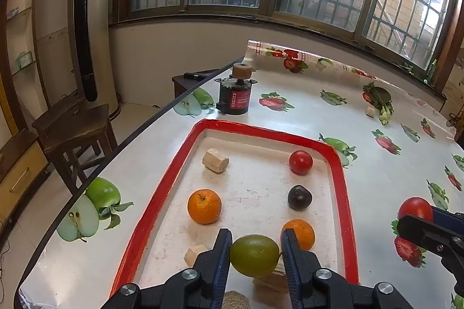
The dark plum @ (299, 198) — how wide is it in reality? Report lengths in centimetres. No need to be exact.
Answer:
Maybe 3cm.
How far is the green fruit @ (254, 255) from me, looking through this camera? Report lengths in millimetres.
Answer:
Somewhere near 106mm.
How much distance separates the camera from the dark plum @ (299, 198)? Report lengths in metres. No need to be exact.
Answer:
It's 0.23m away.
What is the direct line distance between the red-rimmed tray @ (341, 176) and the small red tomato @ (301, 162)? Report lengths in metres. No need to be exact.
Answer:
Best guess: 0.06m.
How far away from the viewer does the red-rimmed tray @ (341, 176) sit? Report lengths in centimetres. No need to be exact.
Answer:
Looks like 25cm.
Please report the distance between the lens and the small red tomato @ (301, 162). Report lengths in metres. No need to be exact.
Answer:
The depth is 0.26m.
